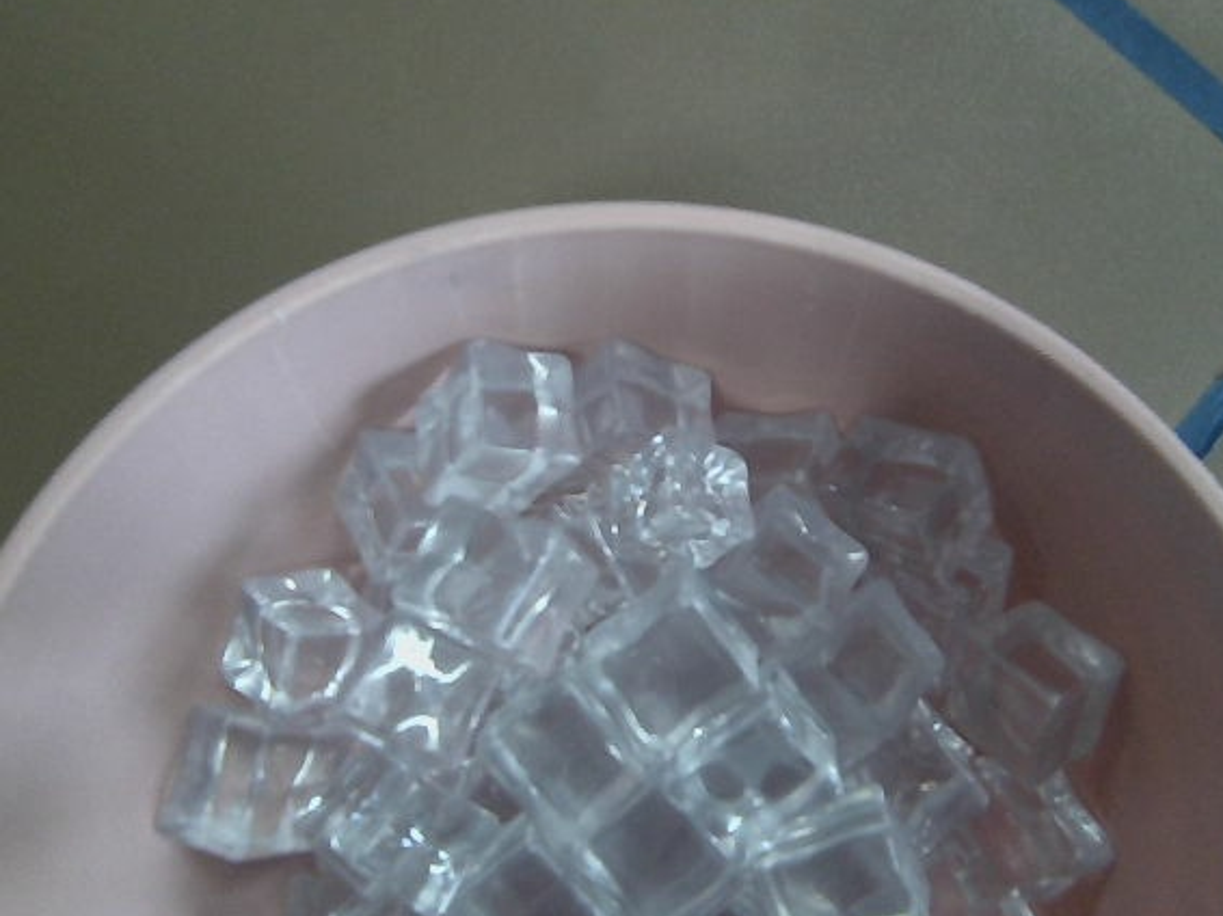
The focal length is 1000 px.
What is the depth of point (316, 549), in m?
0.19
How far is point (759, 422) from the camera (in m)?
0.19
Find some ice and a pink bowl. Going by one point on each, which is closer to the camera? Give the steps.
Ice: at (305, 625), depth ≈ 17.9 cm
Pink bowl: at (1221, 780), depth ≈ 15.8 cm
Comparison: 15.8 < 17.9
Closer to the camera: pink bowl
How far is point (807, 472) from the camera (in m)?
0.18
